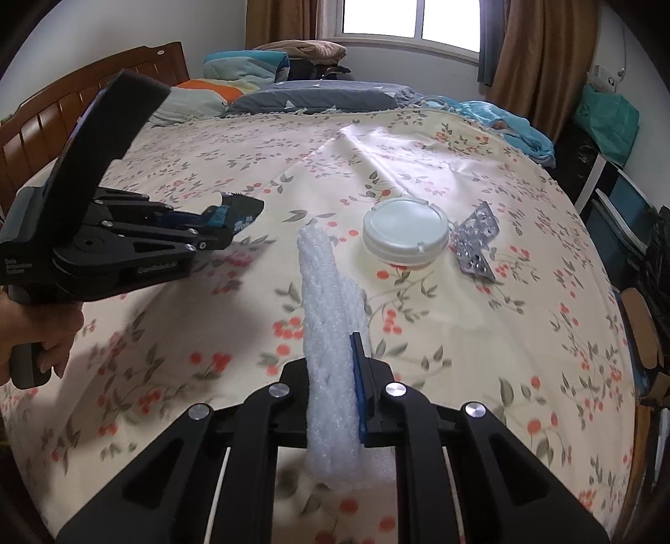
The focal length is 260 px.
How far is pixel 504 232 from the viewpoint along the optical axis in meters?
0.268

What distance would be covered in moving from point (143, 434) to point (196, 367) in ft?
0.223

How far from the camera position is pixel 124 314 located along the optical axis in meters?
0.183

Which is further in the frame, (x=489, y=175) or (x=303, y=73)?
(x=303, y=73)

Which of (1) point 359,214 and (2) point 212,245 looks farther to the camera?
(1) point 359,214

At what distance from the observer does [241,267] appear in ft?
0.737

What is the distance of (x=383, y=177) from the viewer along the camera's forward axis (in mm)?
322

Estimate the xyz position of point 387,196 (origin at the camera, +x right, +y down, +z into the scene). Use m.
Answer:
(0.068, -0.098, 0.296)

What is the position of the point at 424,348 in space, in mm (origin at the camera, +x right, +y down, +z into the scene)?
(65, 50, 168)

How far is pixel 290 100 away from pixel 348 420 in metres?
0.869

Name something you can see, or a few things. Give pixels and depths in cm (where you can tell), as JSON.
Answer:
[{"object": "wrapper", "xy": [243, 211], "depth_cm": 20.1}, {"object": "window", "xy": [411, 21]}, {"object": "wooden headboard", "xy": [84, 92]}, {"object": "long white foam strip", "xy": [330, 334], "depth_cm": 10.1}]

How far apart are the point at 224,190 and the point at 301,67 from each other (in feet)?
3.965

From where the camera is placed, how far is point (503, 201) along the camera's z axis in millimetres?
325

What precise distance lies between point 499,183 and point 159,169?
2.225 ft

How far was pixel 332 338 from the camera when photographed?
99 millimetres

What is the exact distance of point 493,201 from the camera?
32.2 cm

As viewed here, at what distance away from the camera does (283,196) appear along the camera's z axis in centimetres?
30.8
